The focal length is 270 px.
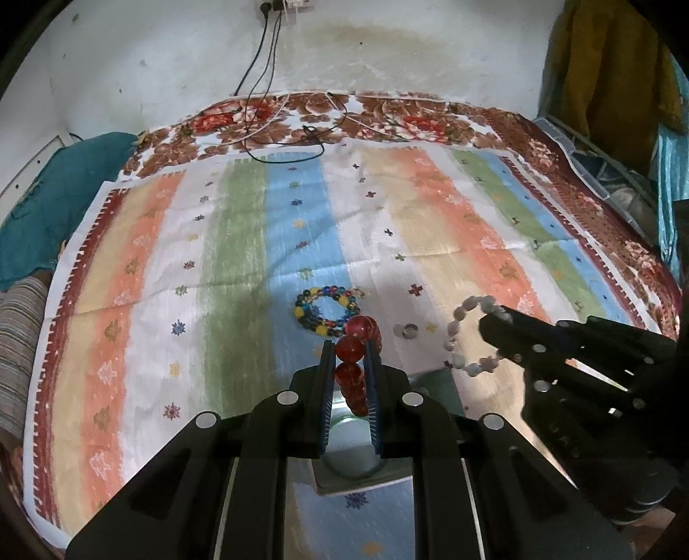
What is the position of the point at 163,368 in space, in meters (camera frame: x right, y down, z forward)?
(-0.232, 0.105, 0.260)

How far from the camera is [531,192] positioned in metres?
0.606

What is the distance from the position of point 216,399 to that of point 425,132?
33.60 inches

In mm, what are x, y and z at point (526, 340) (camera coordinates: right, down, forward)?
(94, 29, 116)

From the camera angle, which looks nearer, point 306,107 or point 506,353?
point 506,353

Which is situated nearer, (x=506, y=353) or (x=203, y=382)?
(x=506, y=353)

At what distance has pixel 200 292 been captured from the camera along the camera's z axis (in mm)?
334

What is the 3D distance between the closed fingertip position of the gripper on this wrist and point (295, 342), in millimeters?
191

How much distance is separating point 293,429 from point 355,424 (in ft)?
0.692

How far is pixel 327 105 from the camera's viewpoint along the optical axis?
709 millimetres

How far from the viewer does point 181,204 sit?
1.487 ft

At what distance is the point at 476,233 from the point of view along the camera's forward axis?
17.63 inches

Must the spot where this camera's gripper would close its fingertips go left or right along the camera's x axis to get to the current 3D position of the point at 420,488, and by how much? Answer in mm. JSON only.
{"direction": "right", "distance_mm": 17}

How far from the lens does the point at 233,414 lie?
9.49 inches

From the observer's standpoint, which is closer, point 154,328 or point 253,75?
point 154,328

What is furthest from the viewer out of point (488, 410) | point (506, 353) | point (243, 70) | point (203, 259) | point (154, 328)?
point (243, 70)

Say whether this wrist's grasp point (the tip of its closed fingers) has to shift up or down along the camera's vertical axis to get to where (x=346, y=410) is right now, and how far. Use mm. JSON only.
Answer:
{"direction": "down", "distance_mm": 97}

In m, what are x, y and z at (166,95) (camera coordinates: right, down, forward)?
(-0.630, -0.652, 0.572)

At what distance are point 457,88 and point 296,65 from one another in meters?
0.628

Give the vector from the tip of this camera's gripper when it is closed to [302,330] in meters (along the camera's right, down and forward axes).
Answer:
(-0.057, 0.021, 0.187)

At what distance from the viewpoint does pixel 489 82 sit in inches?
29.45

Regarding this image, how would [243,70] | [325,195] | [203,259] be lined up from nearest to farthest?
[203,259] → [325,195] → [243,70]

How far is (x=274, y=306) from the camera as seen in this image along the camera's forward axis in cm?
33.5

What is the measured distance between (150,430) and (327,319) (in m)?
0.268

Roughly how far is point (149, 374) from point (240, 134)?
669mm

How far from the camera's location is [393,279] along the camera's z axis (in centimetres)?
36.8

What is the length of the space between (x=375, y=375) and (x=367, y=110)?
859 mm
